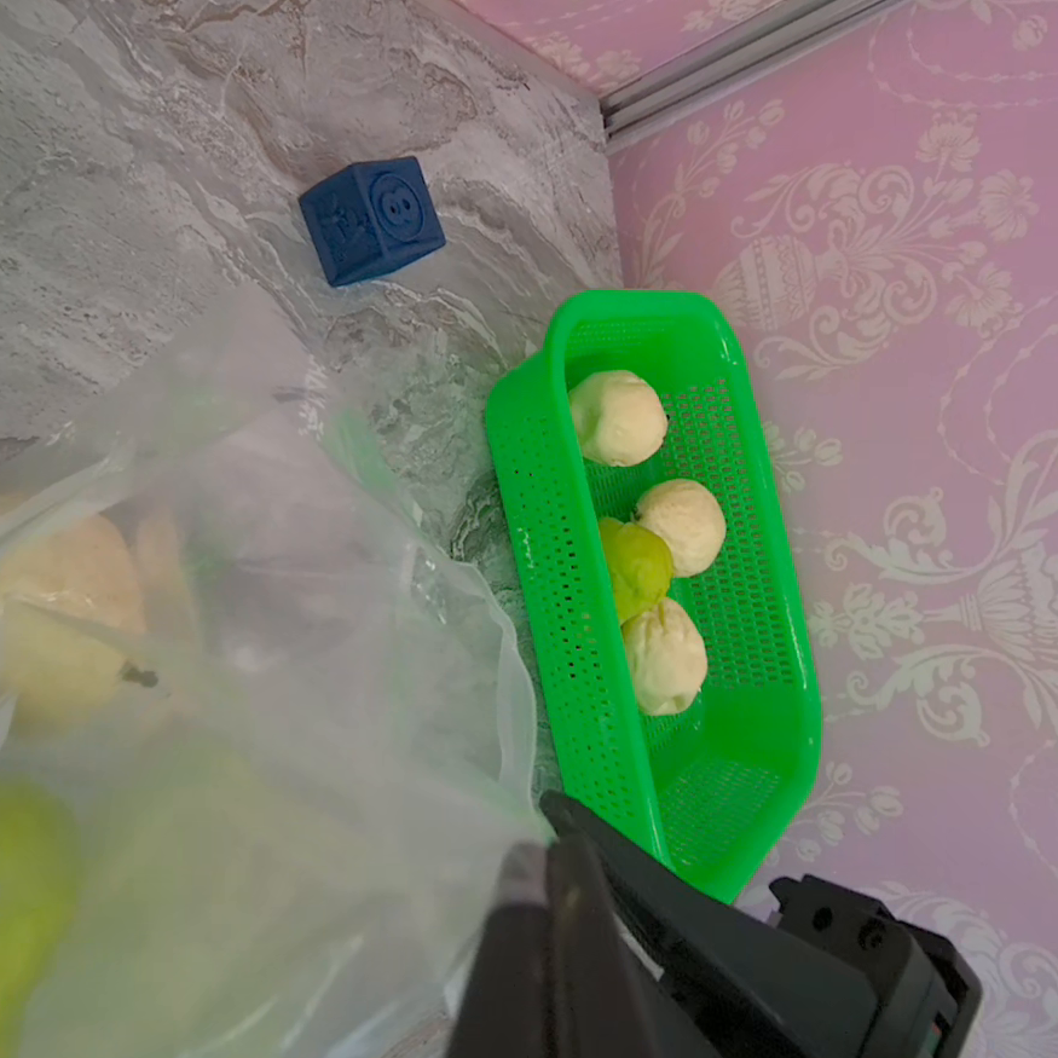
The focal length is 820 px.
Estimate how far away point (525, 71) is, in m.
0.690
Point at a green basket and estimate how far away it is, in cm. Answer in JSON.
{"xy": [700, 780], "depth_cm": 63.6}
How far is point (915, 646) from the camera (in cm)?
64.2
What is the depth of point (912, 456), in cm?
65.2
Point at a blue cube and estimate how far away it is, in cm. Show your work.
Pixel: (370, 215)
Opposite edges: (312, 239), (430, 197)
Apparent size = √((430 − 312)² + (239 − 197)²) = 125 px
Real size ≈ 7.3 cm
Distance = focal length × real size ÷ apparent size = 820 × 7.3 ÷ 125 = 47.9 cm
